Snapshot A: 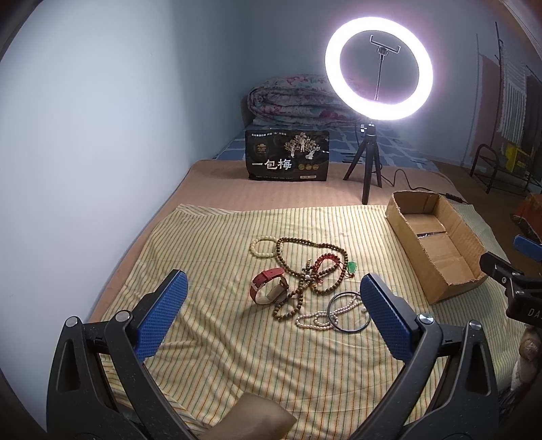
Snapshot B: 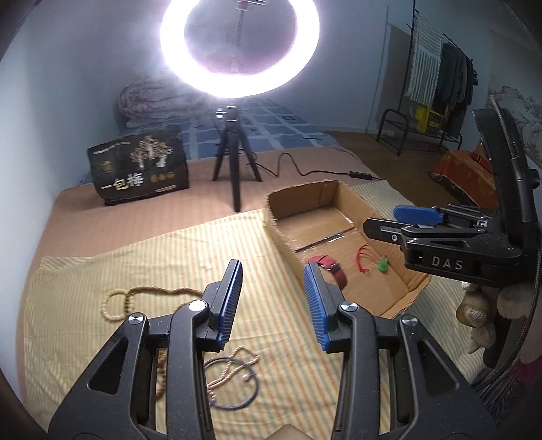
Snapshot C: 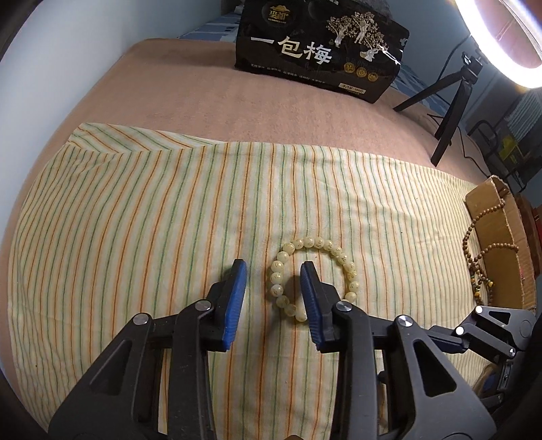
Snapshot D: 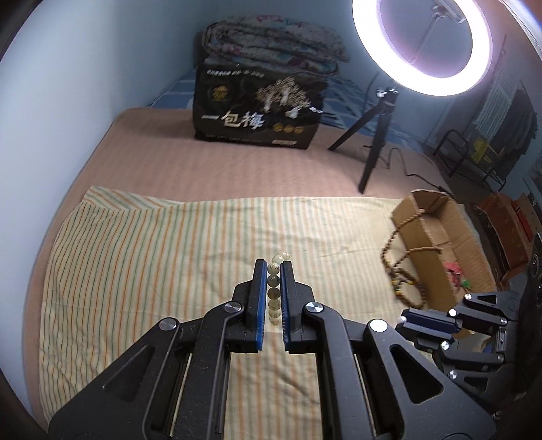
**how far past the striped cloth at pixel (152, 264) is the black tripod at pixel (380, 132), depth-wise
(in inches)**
4.4 inches.

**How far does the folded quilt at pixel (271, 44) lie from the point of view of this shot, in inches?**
29.6 inches.

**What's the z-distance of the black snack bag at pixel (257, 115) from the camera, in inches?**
13.7 inches.

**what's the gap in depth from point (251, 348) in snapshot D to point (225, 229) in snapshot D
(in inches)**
7.5 inches.

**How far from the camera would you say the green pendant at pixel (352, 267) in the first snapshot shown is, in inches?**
13.4 inches.

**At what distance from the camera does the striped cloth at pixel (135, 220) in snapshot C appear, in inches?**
4.6 inches.

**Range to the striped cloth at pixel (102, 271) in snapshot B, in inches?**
10.3 inches.

